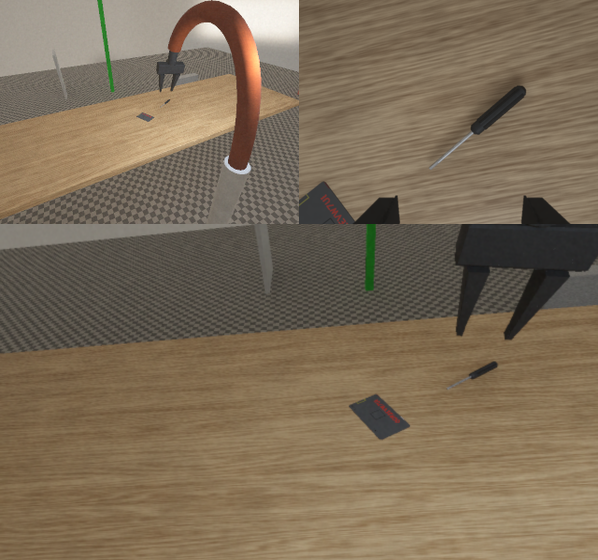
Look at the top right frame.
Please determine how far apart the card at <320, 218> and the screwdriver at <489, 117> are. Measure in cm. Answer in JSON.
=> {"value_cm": 19.5}
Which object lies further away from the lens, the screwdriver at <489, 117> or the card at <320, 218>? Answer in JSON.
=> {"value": "card"}
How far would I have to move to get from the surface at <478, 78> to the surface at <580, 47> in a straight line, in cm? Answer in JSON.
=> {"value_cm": 9.5}
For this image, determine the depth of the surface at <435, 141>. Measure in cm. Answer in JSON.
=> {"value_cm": 19.8}
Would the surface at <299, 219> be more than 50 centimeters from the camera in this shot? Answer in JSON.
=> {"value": false}
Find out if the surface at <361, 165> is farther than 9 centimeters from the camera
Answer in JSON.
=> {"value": true}
